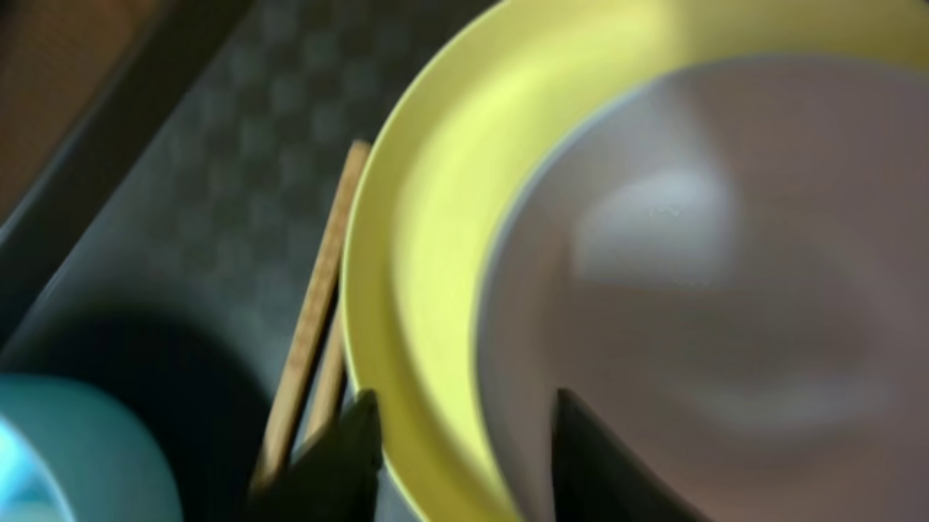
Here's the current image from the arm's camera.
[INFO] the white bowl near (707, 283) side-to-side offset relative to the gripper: right 72 millimeters
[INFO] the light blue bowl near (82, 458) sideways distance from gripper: left 98 millimeters
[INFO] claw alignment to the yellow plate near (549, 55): right 25 millimeters / up 68 millimeters
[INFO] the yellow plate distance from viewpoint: 134 millimeters
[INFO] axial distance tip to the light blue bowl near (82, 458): 16 millimeters
